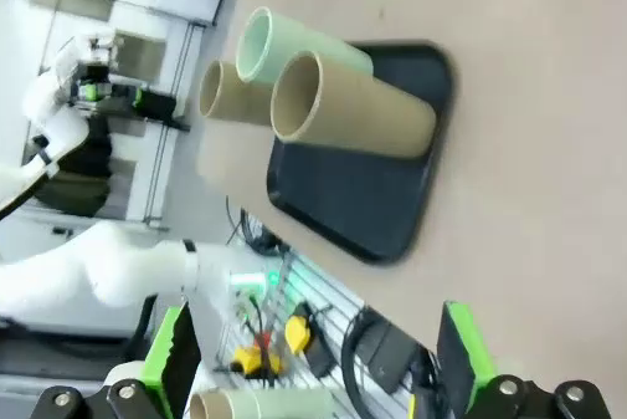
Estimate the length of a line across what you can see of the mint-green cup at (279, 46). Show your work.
Physical size ≈ 14.3 cm
Edges: (239, 46), (351, 46)
Apparent size = 351 − 239 = 112 px
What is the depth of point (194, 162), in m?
3.78
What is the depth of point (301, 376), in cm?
85.0
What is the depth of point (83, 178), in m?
3.61
